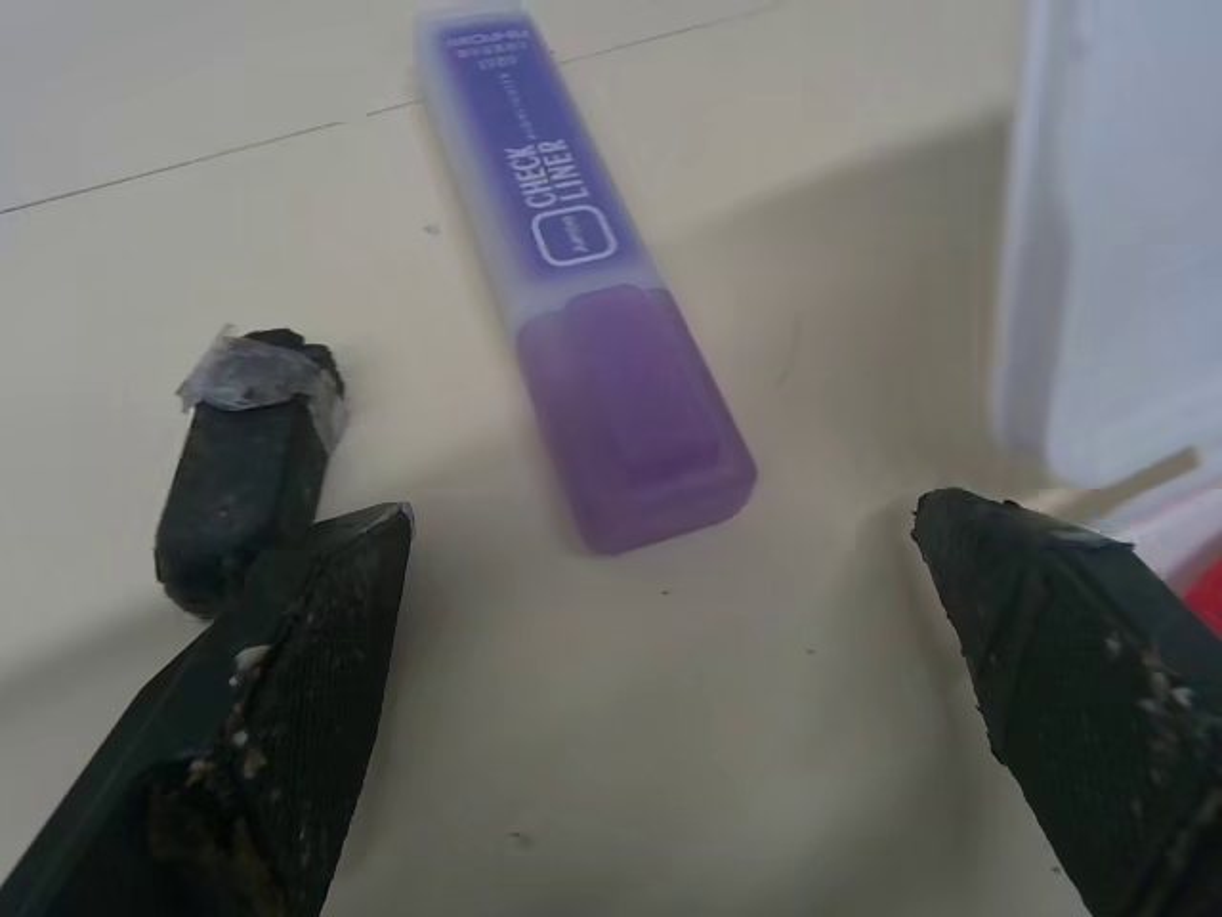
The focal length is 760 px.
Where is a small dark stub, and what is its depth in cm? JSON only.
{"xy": [247, 467], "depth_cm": 10.2}
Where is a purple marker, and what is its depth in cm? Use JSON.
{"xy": [583, 277], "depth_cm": 11.8}
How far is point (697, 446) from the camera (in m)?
0.104
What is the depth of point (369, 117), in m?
0.162
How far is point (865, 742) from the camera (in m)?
0.104
